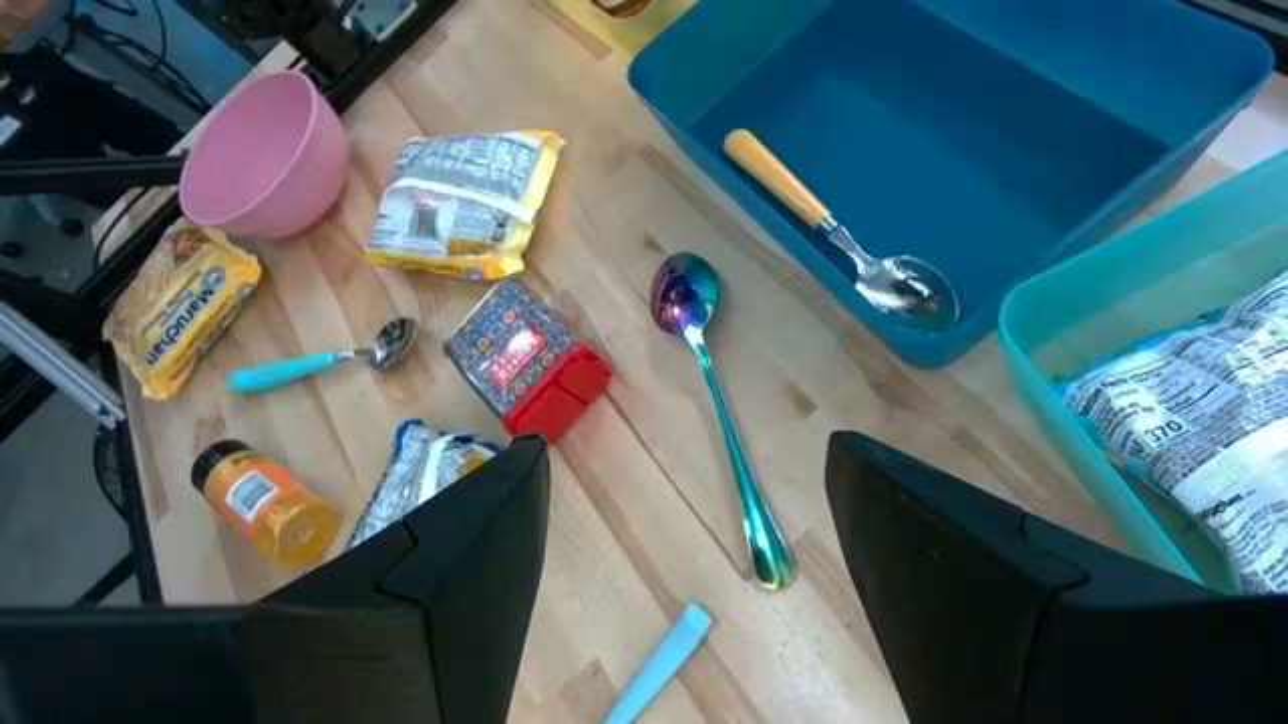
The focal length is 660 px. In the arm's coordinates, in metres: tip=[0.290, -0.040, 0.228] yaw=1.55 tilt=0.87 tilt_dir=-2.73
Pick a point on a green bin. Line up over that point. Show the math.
Green bin: at (1188, 421)
Going straight down, the gripper lands at: (887, 583)
Offset right in the image ~ 0.119 m
Offset up in the image ~ 0.050 m
Image right, in the arm's axes = (cos(yaw), sin(yaw)) = (cos(1.55), sin(1.55)) = (0.021, 1.000)
Image up, in the arm's axes = (-sin(yaw), cos(yaw)) = (-1.000, 0.021)
Move = offset right * image right + offset up * image up = 0.119 * (0.021, 1.000) + 0.050 * (-1.000, 0.021) = (-0.048, 0.120) m
Goal = tip + move = (0.290, -0.040) + (-0.048, 0.120) = (0.242, 0.080) m
Length of the move = sqrt((-0.048)**2 + 0.120**2) = 0.129 m
Lined up to begin with (within 0.02 m)? 0.129 >= 0.02, so no
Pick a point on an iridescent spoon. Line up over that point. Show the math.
Iridescent spoon: at (757, 521)
Going straight down, the gripper lands at: (887, 583)
Offset right in the image ~ -0.057 m
Offset up in the image ~ 0.031 m
Image right, in the arm's axes = (cos(yaw), sin(yaw)) = (cos(1.55), sin(1.55)) = (0.021, 1.000)
Image up, in the arm's axes = (-sin(yaw), cos(yaw)) = (-1.000, 0.021)
Move = offset right * image right + offset up * image up = -0.057 * (0.021, 1.000) + 0.031 * (-1.000, 0.021) = (-0.032, -0.056) m
Goal = tip + move = (0.290, -0.040) + (-0.032, -0.056) = (0.258, -0.096) m
Length of the move = sqrt((-0.032)**2 + (-0.056)**2) = 0.064 m
Lined up to begin with (within 0.02 m)? 0.064 >= 0.02, so no
